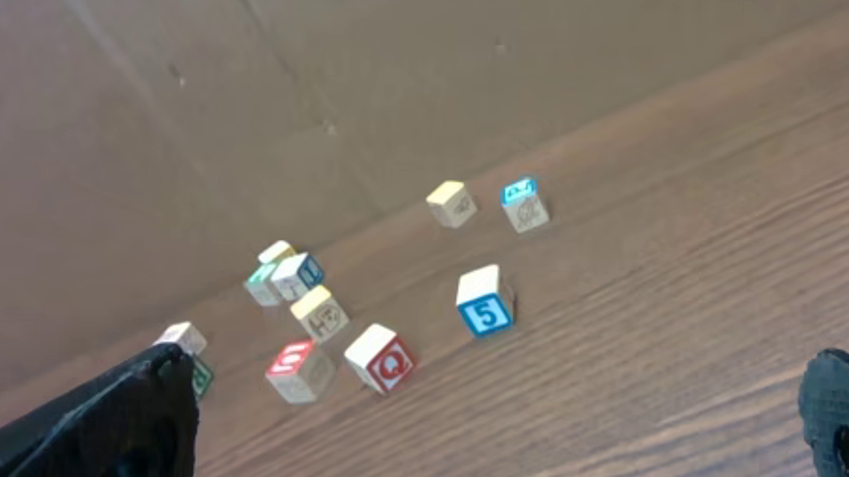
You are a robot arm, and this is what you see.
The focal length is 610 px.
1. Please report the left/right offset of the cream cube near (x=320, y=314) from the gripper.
Should be 0.157m to the left.
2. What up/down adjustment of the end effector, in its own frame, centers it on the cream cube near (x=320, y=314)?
Move the gripper 0.248m down.
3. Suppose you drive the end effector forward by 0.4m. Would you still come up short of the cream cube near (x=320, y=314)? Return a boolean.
false
